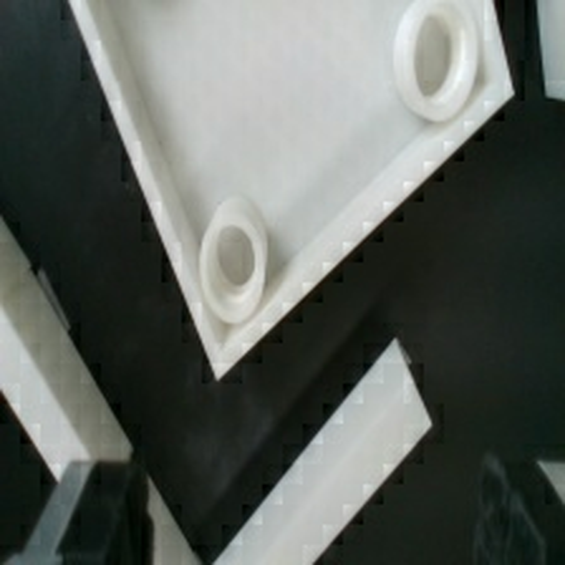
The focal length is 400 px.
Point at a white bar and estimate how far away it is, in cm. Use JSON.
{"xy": [384, 414], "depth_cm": 21.6}
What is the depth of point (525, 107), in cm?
21.5
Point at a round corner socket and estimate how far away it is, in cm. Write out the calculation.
Location: (233, 301)
Edges: (200, 261), (266, 261)
Span in pixels = 266 - 200 = 66 px
Actual span ≈ 3.2 cm
Depth = focal length * actual span / span in pixels = 400 * 3.2 / 66 = 19.4 cm
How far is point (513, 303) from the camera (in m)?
0.233
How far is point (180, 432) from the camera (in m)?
0.242
